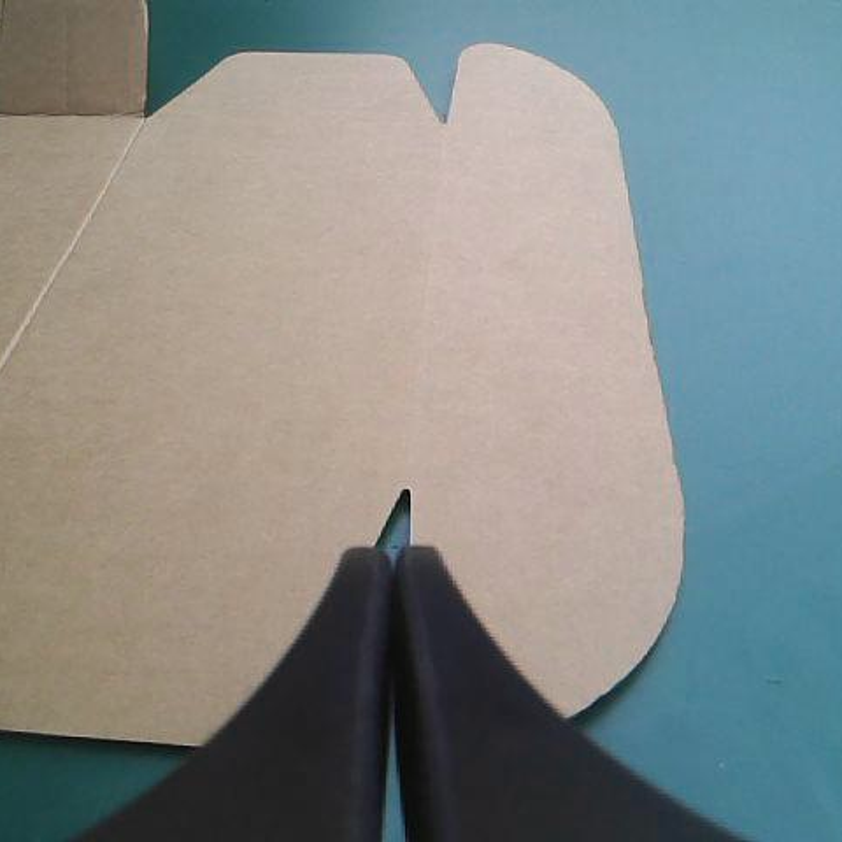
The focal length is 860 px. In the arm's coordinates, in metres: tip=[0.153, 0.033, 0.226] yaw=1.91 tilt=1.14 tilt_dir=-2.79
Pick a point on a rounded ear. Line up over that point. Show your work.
Rounded ear: pixel (555, 349)
Spot straight below the gripper: below the image
Offset right in the image ≈ 0.070 m
Offset up in the image ≈ 0.195 m
Image right, in the arm's axes = (cos(yaw), sin(yaw)) = (cos(1.91), sin(1.91)) = (-0.333, 0.943)
Image up, in the arm's axes = (-sin(yaw), cos(yaw)) = (-0.943, -0.333)
Move = offset right × image right + offset up × image up = 0.070 × (-0.333, 0.943) + 0.195 × (-0.943, -0.333) = (-0.207, 0.001) m
Goal = tip + move = (0.153, 0.033) + (-0.207, 0.001) = (-0.054, 0.034) m
Length of the move = √((-0.207)² + 0.001²) = 0.207 m
Lined up already (within 0.02 m)? 0.207 ≥ 0.02, so no
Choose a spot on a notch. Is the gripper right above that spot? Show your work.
Notch: pixel (402, 506)
Spot straight below the gripper: below the image
Offset right in the image ≈ 0.007 m
Offset up in the image ≈ 0.120 m
Image right, in the arm's axes = (cos(yaw), sin(yaw)) = (cos(1.91), sin(1.91)) = (-0.333, 0.943)
Image up, in the arm's axes = (-sin(yaw), cos(yaw)) = (-0.943, -0.333)
Move = offset right × image right + offset up × image up = 0.007 × (-0.333, 0.943) + 0.120 × (-0.943, -0.333) = (-0.115, -0.033) m
Goal = tip + move = (0.153, 0.033) + (-0.115, -0.033) = (0.038, 0.000) m
Length of the move = √((-0.115)² + (-0.033)²) = 0.120 m
Lined up (within 0.02 m)? 0.120 ≥ 0.02, so no
